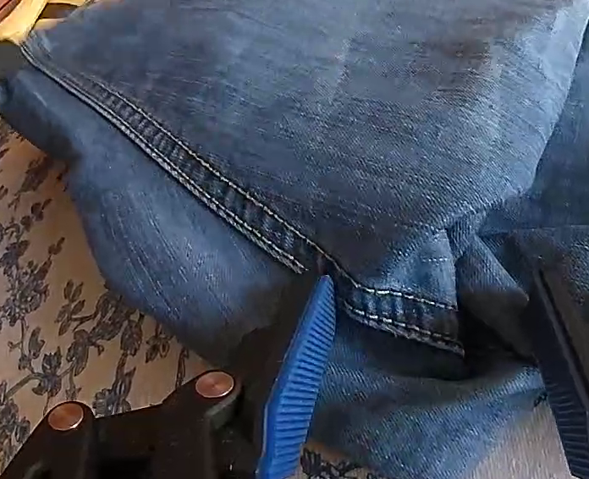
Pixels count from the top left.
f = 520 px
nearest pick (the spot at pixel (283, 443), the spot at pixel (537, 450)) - the spot at pixel (283, 443)
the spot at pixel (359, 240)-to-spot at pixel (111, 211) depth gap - 0.03 m
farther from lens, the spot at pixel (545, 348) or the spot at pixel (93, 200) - the spot at pixel (93, 200)
